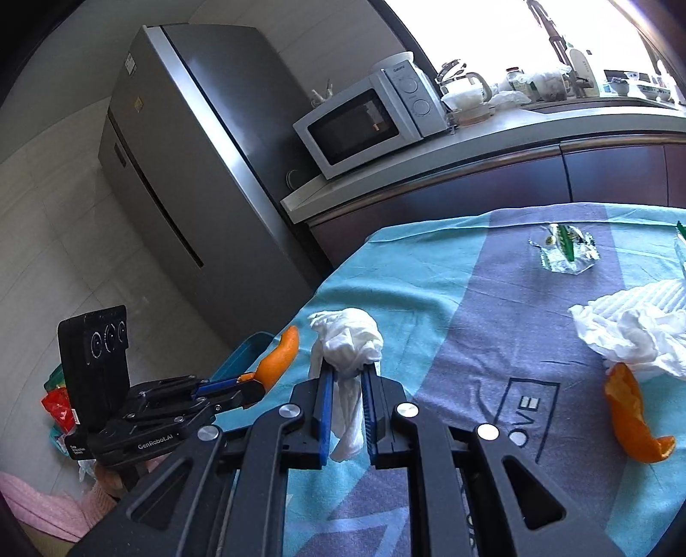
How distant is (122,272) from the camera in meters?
1.049

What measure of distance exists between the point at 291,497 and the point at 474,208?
0.624 m

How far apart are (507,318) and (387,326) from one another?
4.87 inches

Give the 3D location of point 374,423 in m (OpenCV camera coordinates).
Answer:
(0.009, 0.039, 0.074)

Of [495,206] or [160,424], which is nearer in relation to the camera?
[160,424]

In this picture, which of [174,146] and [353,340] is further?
[174,146]

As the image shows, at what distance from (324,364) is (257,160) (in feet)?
2.616

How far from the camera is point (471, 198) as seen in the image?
0.521m

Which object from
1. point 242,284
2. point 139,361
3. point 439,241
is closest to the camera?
point 439,241

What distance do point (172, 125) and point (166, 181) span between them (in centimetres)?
24.9

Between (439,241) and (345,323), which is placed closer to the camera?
(345,323)

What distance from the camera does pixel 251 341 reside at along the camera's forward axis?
54.7 cm

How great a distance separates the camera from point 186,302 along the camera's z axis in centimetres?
134.2

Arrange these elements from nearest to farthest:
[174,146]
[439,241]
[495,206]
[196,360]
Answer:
[439,241] → [495,206] → [174,146] → [196,360]

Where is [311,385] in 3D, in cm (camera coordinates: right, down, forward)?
(-1.3, 3.4, 9.6)

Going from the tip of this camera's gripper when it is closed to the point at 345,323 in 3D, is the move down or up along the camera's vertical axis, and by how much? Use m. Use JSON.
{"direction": "up", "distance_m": 0.025}

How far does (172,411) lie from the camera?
13.8 centimetres

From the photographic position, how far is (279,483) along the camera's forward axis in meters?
0.052

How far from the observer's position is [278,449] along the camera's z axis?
62 mm

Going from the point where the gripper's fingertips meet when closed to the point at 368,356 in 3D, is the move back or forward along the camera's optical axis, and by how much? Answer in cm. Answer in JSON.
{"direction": "back", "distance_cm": 2.3}

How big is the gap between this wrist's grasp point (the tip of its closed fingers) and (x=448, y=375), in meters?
0.101

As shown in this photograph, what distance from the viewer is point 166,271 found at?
122.8cm

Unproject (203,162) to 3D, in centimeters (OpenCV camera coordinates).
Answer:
(-42.4, -40.6, 63.3)

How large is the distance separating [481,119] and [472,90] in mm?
105

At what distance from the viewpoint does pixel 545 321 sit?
0.167 metres

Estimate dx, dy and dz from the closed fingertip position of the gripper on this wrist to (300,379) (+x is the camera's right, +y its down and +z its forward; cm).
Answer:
(-4.9, 5.2, 14.1)

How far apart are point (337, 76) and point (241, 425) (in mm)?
1264
